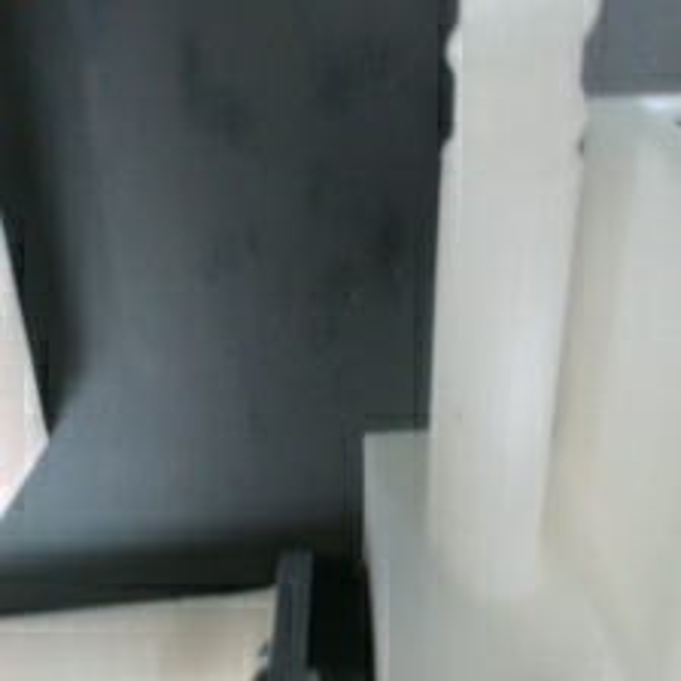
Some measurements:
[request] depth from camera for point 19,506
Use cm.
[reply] 18.1 centimeters
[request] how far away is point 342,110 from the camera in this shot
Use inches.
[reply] 5.7 inches
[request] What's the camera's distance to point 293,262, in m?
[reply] 0.158 meters
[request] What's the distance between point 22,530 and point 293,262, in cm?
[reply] 12.2 centimeters
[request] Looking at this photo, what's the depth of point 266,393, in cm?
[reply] 17.0 centimeters
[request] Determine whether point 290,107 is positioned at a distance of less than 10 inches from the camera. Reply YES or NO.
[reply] YES
